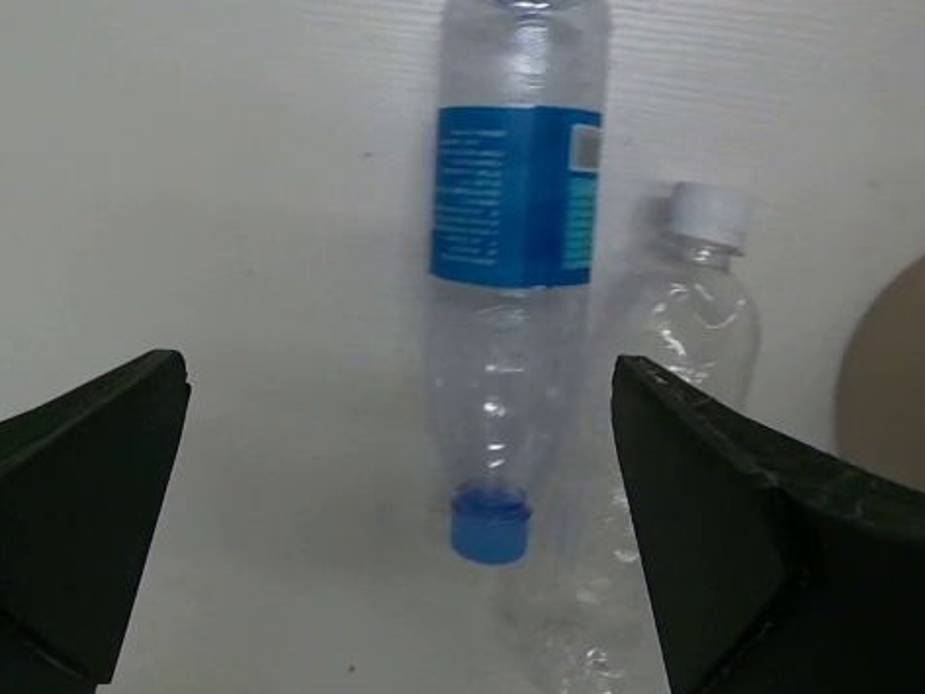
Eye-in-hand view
1. The white cap: still ahead of the fingertips after they advance 10 inches in the direction they face? (Y/N)
N.
2. What's the sideways correction so the jaws line up with the bottle at (525, 42)? Tell me briefly.
That's 1.6 inches to the right.
3. Where does the white cap sit laterally compared with the fingertips? Tell me briefly.
4.4 inches to the right or so.
4. how much further forward from the gripper tips to the bottle at (525, 42)
Tell me briefly.
Still 6.0 inches.
